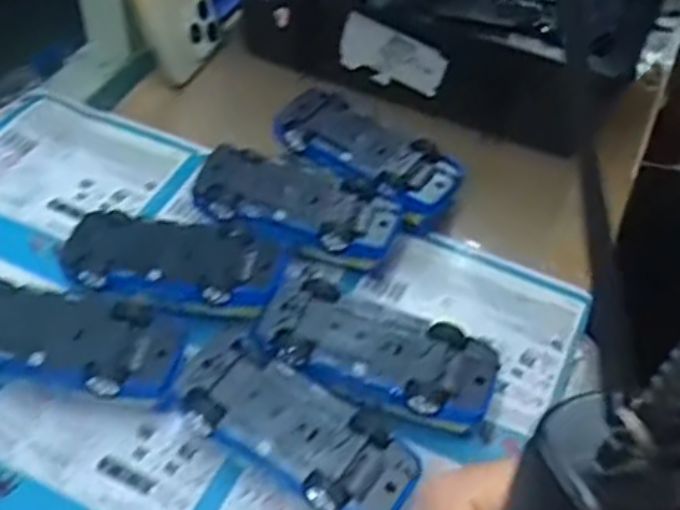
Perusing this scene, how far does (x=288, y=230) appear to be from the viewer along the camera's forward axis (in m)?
0.512

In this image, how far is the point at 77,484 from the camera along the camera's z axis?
0.437 meters

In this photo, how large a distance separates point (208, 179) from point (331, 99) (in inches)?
4.43

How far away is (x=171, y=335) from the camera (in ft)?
1.514

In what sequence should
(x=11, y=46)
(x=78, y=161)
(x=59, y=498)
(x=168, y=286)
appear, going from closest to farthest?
(x=59, y=498) → (x=168, y=286) → (x=78, y=161) → (x=11, y=46)

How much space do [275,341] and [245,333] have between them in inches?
0.96

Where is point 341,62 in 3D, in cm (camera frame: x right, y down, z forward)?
(0.1, -14.9, 65.1)

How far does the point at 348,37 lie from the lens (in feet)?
2.097

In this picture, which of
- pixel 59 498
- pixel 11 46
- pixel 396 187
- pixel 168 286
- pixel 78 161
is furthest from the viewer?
pixel 11 46

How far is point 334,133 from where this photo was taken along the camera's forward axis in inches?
22.45

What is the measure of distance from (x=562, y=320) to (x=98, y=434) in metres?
0.281

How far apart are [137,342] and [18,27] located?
62.6cm

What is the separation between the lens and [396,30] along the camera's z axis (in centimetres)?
60.5

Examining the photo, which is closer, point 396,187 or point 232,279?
point 232,279

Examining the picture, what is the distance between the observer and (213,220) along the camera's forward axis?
0.534 m

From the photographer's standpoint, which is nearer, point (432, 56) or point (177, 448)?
point (177, 448)

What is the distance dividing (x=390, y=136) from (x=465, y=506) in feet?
1.247

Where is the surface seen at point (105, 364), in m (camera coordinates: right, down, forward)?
(-0.123, 0.058, 0.443)

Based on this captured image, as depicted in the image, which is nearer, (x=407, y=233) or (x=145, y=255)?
(x=145, y=255)

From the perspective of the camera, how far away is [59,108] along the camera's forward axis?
0.640 m

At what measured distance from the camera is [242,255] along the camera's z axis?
49.6 centimetres

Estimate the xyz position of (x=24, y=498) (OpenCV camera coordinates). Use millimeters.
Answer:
(-163, 126, 435)

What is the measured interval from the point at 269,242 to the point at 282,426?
0.416 feet
